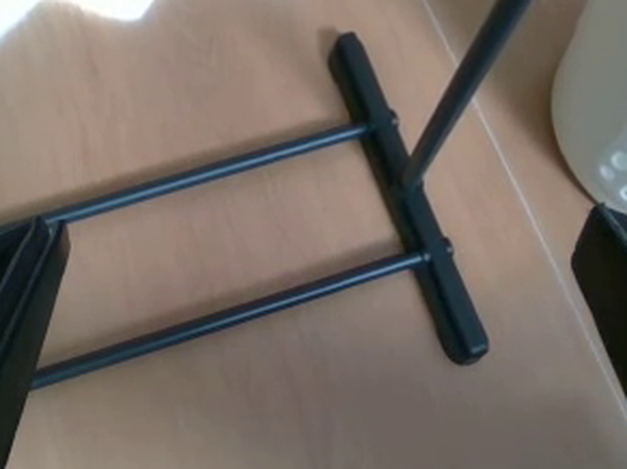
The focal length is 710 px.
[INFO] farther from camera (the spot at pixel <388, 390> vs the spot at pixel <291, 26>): the spot at pixel <291, 26>
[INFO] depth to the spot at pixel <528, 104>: 34.0 inches
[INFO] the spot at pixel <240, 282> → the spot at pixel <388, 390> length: 7.6 inches
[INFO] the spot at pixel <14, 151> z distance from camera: 30.5 inches
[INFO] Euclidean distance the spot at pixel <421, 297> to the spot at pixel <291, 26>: 14.3 inches
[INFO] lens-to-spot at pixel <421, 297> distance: 30.2 inches
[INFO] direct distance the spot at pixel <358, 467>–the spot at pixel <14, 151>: 20.0 inches
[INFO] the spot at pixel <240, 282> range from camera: 29.6 inches
